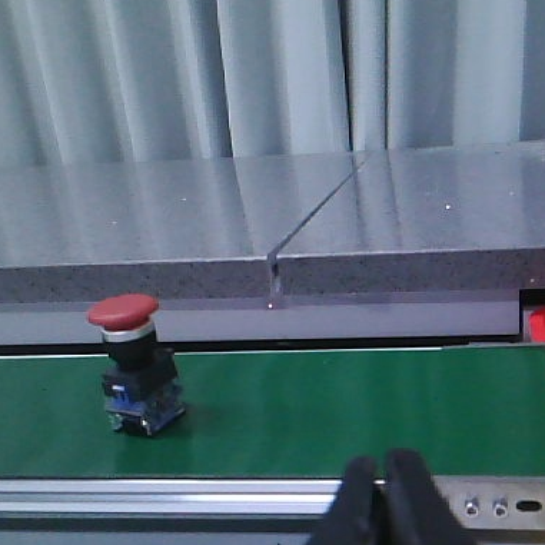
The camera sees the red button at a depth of 0.401 m.
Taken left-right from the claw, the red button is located 0.147 m to the left.
